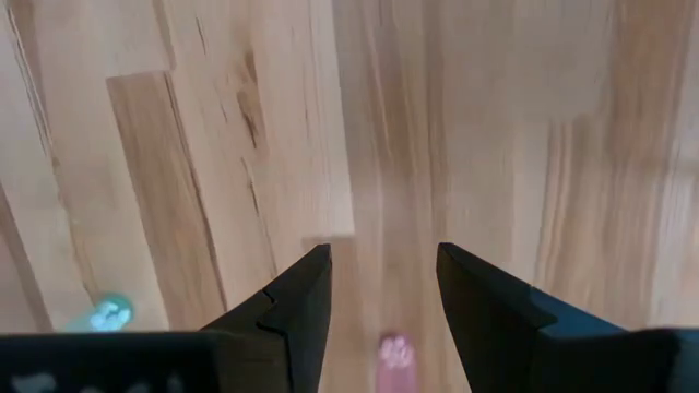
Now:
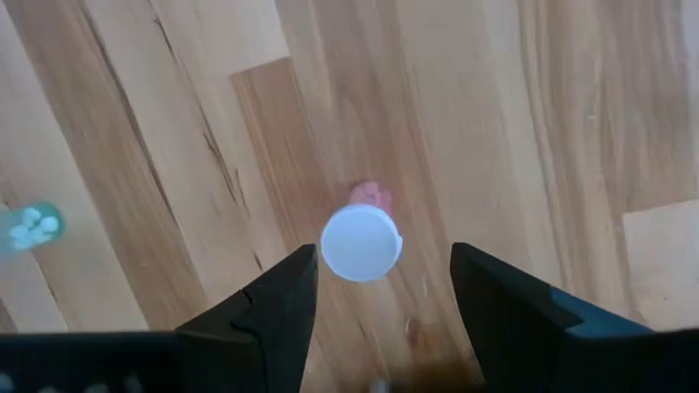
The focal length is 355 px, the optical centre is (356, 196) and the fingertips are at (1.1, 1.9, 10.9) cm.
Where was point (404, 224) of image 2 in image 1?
[420, 373]
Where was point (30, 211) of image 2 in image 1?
[108, 303]
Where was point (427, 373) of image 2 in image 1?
out of view
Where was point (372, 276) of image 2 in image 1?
out of view
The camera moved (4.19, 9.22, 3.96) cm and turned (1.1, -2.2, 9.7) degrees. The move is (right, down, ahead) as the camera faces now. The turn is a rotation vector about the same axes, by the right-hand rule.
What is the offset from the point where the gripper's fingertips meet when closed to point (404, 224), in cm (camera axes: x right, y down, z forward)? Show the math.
Same point in image 1: (420, 373)
Lens distortion: small
Without the rotation = (420, 373) rotated by (-1.1, 2.2, -9.7) degrees = (465, 368)
Disparity in y = 368 - 224 = 144 px
Pixels from centre = 368 - 196 = 172 px
Depth = (focal length · move down - pixels from centre · move ahead) / disparity = (355 · 9.22 - 172 · 3.96) / 144 = (3273.1 - 681.12) / 144 = 2591.98 / 144 = 18.0 cm
Right of the camera = (x - centre x) · depth / focal length = (404 - 356) · 18.0 / 355 = 2.4 cm
Down from the camera = (y - centre y) · depth / focal length = (224 - 196) · 18.0 / 355 = 1.4 cm
Offset = (right, down, depth) - fingertips = (2.4, 1.4, 18.0) - (1.1, 1.9, 10.9) = (1.3, -0.5, 7.1) cm
Between the fingers? no
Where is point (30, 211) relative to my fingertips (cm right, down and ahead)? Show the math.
Same point in image 1: (108, 303)
Lens distortion: small
Without the rotation = (108, 303) rotated by (-1.1, 2.2, -9.7) degrees = (148, 346)
Disparity in y = 346 - 211 = 135 px
Pixels from centre = 346 - 196 = 150 px
Depth = (focal length · move down - pixels from centre · move ahead) / disparity = (355 · 9.22 - 150 · 3.96) / 135 = (3273.1 - 594) / 135 = 2679.1 / 135 = 19.8 cm
Right of the camera ≈ -18.5 cm
Down from the camera ≈ 0.8 cm
Offset = (right, down, depth) - fingertips = (-18.5, 0.8, 19.8) - (1.1, 1.9, 10.9) = (-19.6, -1.1, 8.9) cm
Between the fingers? no
